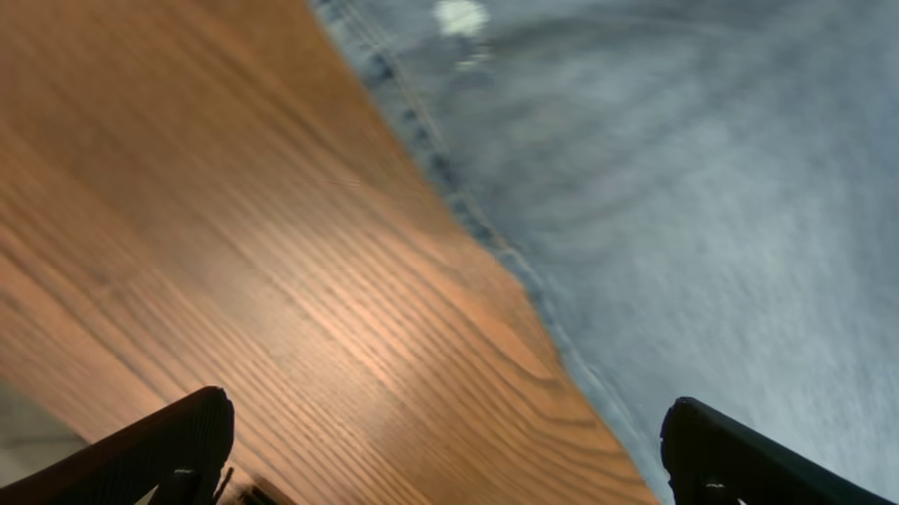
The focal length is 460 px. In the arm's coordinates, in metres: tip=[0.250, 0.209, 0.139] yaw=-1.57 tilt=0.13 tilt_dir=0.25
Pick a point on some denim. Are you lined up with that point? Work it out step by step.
Denim: at (651, 139)
Where the gripper would land: (458, 225)
Error right in the picture ≈ 0.091 m
Error up in the picture ≈ 0.045 m
Picture right, in the arm's axes = (cos(yaw), sin(yaw)) = (cos(-1.57), sin(-1.57)) = (0.001, -1.000)
Picture up, in the arm's axes = (-sin(yaw), cos(yaw)) = (1.000, 0.001)
Move = error right × picture right + error up × picture up = 0.091 × (0.001, -1.000) + 0.045 × (1.000, 0.001) = (0.045, -0.091) m
New position = tip + move = (0.250, 0.209) + (0.045, -0.091) = (0.295, 0.118) m
Distance to move = √(0.045² + (-0.091)²) = 0.102 m
Lined up (within 0.02 m)? 0.102 ≥ 0.02, so no
